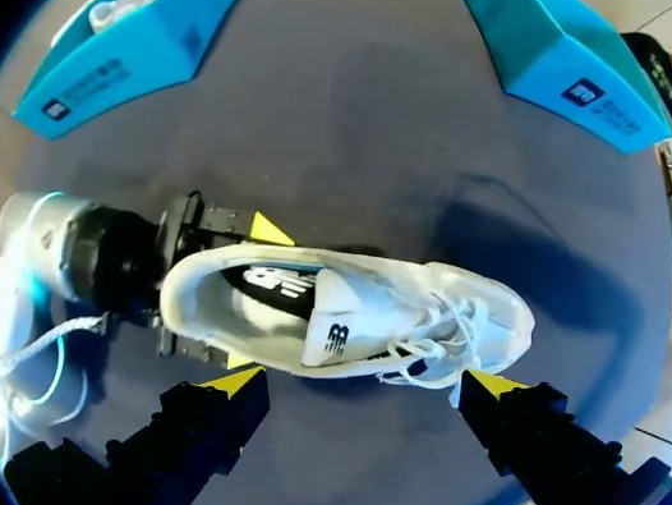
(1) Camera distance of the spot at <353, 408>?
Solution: 8.9 inches
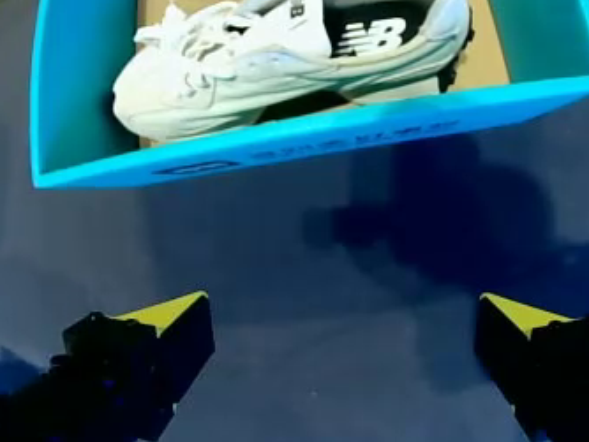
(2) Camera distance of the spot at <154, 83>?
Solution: 10.0 inches
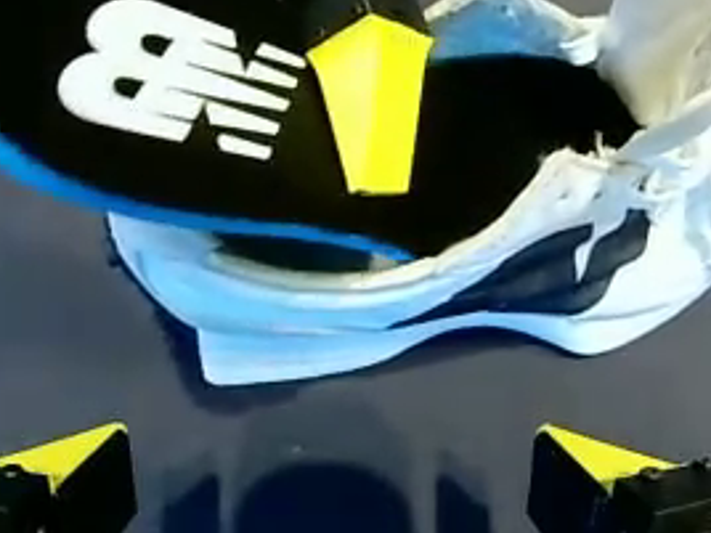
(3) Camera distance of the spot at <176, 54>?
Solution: 3.8 inches
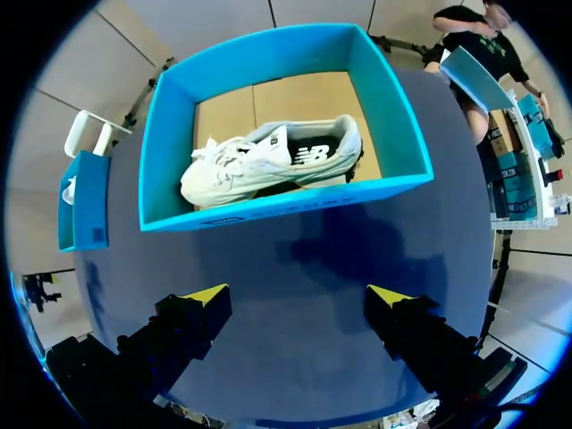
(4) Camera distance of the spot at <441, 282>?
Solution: 11.4 inches
